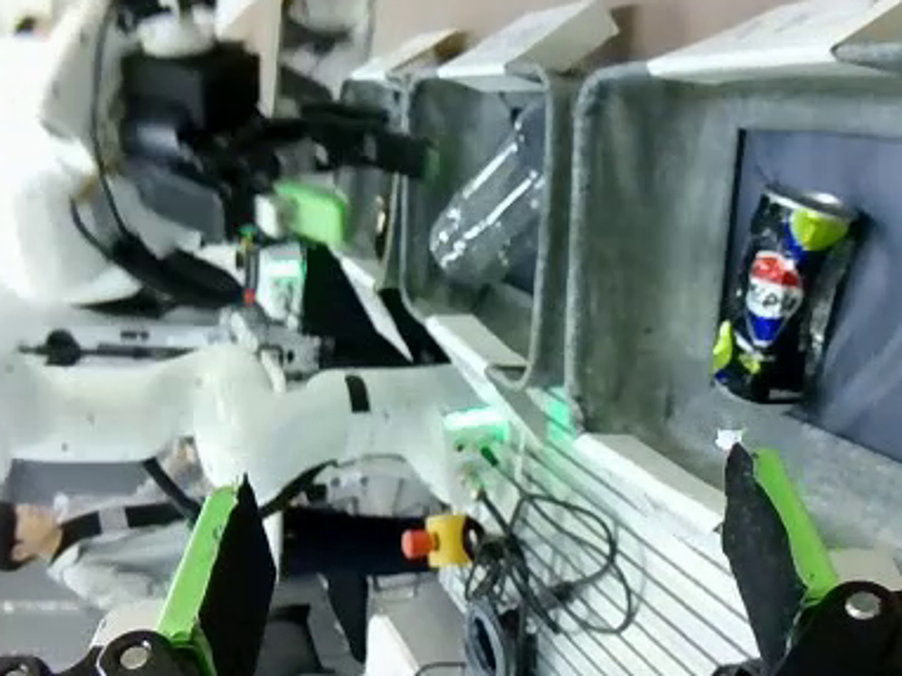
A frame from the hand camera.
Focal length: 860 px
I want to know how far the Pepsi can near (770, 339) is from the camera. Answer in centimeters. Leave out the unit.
41.2
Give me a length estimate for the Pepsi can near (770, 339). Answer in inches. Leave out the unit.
4.4
